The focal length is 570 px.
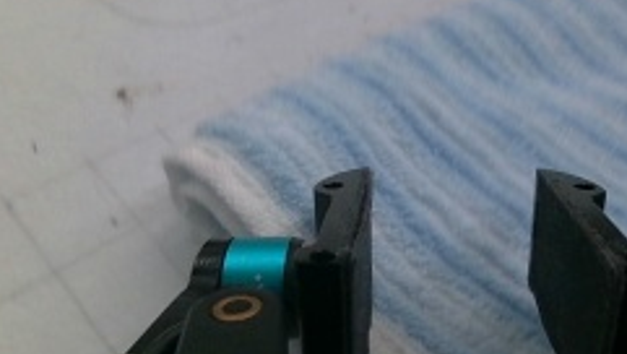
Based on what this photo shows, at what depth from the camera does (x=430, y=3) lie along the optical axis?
0.707 feet

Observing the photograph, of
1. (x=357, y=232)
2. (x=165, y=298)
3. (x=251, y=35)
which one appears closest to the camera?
(x=357, y=232)

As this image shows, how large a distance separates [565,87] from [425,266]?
97 mm

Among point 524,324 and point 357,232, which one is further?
point 524,324

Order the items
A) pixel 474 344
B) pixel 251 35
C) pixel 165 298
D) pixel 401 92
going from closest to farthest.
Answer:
pixel 474 344, pixel 165 298, pixel 401 92, pixel 251 35

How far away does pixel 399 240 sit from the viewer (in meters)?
0.126

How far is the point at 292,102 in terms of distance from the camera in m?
0.158

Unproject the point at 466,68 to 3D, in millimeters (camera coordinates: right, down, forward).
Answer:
(49, -34, 175)

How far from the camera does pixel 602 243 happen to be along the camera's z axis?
73mm

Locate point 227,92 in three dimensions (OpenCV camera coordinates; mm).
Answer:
(-24, -25, 173)

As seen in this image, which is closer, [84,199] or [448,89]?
[84,199]

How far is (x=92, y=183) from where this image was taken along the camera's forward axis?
14.8 cm

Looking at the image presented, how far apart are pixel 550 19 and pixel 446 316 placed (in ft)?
0.425

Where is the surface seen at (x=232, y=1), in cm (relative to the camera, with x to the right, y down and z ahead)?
(-2.7, -6.1, 20.4)

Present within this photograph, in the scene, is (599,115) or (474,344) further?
(599,115)

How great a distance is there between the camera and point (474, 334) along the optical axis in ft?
0.339

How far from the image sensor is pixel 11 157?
0.152m

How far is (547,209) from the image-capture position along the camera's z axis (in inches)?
3.63

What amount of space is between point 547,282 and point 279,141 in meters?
0.073

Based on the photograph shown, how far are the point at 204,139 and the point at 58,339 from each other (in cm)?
5.1

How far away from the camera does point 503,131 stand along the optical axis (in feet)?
0.529

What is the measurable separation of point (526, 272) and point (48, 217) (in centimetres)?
11.0

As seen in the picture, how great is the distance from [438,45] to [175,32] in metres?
0.084
